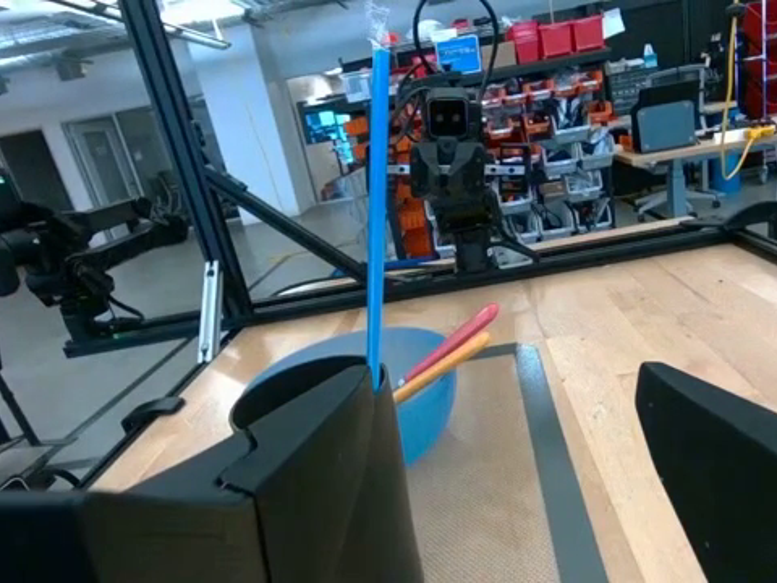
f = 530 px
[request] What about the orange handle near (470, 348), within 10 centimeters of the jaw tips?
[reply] Nope
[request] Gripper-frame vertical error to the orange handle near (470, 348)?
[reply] 10.7 centimeters down
